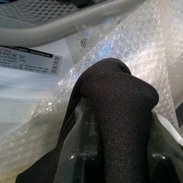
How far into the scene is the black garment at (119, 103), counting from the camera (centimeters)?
Approximately 6.4cm.

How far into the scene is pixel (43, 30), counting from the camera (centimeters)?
Approximately 15.1cm.

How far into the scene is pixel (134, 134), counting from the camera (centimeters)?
Approximately 5.9cm.

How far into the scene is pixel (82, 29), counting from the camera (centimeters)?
Approximately 16.5cm.

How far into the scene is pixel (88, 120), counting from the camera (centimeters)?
Approximately 6.8cm.

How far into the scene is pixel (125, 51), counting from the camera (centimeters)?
Approximately 17.9cm.

